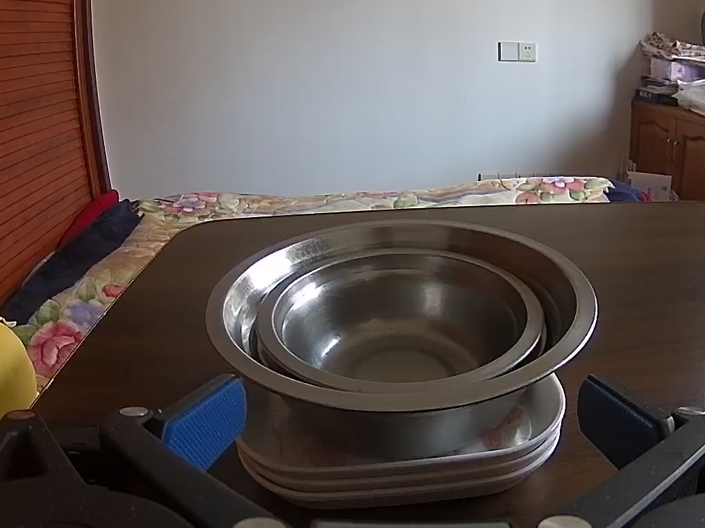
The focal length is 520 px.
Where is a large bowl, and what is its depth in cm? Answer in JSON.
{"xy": [557, 292], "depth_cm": 24.7}
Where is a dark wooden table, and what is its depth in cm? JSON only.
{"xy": [688, 279], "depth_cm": 41.9}
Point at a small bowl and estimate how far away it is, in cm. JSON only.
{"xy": [397, 326], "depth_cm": 28.2}
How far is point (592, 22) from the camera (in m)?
2.155
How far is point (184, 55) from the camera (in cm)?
201.3
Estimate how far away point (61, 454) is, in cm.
7.0
